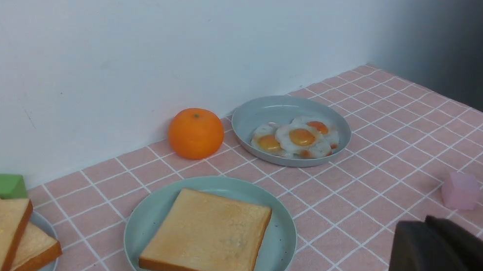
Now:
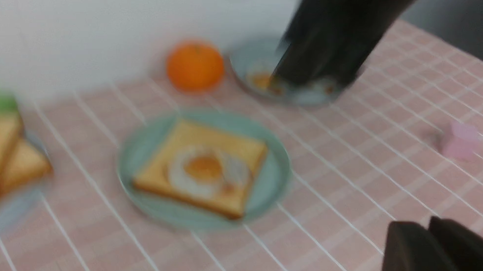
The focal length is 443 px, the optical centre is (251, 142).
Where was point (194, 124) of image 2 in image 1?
[198, 194]
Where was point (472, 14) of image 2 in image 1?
[460, 63]
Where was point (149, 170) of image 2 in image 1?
[156, 244]
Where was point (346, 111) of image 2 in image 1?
[346, 169]
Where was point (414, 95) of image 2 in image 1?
[411, 148]
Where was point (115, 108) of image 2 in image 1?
[120, 182]
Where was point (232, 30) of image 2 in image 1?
[230, 98]
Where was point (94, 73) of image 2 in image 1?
[99, 149]
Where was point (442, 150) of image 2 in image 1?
[445, 202]
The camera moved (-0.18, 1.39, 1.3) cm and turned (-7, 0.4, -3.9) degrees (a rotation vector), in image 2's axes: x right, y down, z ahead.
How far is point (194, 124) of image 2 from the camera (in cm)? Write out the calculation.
In image 1: (198, 194)
Lens distortion: small
Corrected for the turn = (198, 194) rotated by (7, -0.4, 3.9) degrees = (194, 136)
Shift in y = 136 - 124 = 12 px
Pixels from centre = 136 - 142 = -6 px
Depth = (focal length · move down - pixels from centre · move ahead) / shift = (443 · 1.39 - (-6) · 1.3) / 12 = (615.77 - (-7.8)) / 12 = 623.57 / 12 = 52.0 cm
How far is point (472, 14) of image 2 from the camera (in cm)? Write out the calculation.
In image 1: (460, 63)
Lens distortion: small
Corrected for the turn = (460, 63) rotated by (7, -0.4, 3.9) degrees = (469, 21)
Shift in y = 21 - 14 = 7 px, too small to triangulate
Depth ≈ 121.3 cm
